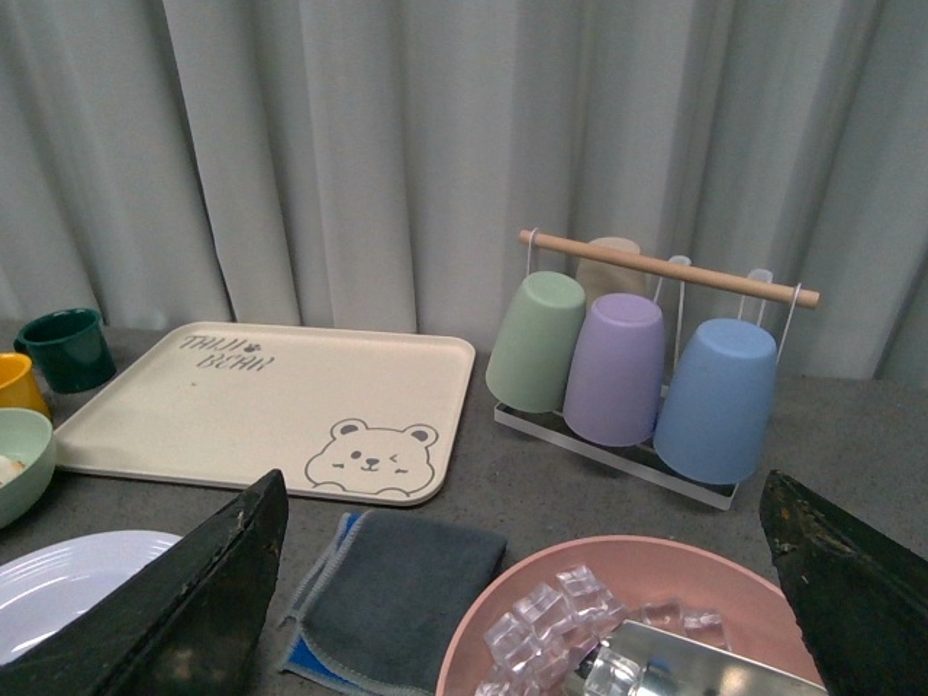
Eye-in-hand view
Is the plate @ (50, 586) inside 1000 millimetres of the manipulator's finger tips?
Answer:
Yes
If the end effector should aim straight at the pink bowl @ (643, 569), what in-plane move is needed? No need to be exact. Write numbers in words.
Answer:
Right: ninety-three millimetres, down: one hundred ninety-nine millimetres
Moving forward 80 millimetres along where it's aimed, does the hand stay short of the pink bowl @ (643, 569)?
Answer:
Yes
